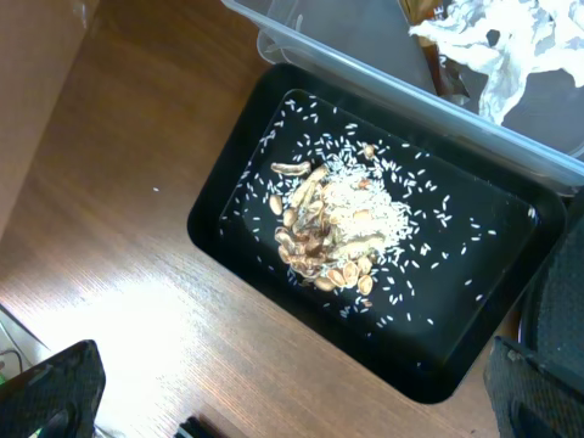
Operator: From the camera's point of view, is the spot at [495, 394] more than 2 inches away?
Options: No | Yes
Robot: Yes
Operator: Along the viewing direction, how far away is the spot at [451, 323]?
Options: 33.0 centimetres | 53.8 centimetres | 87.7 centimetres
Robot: 33.0 centimetres
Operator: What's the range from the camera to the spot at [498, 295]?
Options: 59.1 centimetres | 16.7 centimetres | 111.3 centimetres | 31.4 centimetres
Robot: 31.4 centimetres
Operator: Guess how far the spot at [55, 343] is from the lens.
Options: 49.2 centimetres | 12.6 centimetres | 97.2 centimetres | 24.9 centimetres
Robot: 49.2 centimetres
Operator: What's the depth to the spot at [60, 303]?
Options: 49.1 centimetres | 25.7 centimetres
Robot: 49.1 centimetres
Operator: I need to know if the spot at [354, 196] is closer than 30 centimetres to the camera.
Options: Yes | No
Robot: No
